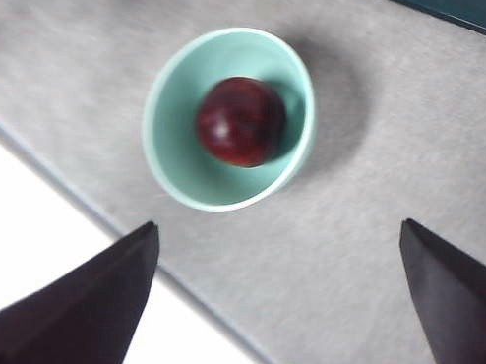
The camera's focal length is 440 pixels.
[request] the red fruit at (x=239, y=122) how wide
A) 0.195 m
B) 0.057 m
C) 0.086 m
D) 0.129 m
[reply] B)
